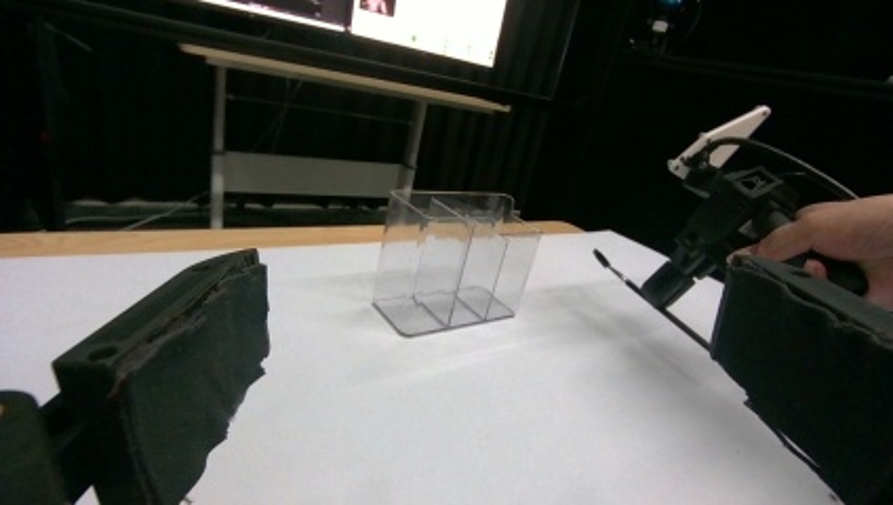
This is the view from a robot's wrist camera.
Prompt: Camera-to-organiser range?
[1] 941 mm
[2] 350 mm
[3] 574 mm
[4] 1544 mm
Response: 2

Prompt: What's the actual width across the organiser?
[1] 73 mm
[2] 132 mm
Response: 2

